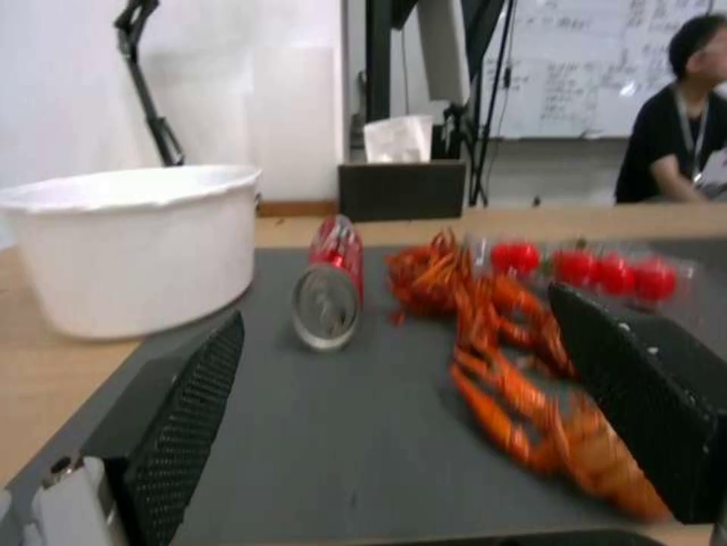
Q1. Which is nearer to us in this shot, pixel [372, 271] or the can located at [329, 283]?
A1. the can located at [329, 283]

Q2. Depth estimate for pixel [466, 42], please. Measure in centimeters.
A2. 122.6 cm

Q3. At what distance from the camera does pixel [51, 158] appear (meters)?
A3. 0.736 m

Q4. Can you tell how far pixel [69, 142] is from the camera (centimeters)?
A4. 72.9 cm

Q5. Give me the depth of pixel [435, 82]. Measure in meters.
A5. 1.489 m

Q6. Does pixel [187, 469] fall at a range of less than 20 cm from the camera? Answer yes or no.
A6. yes

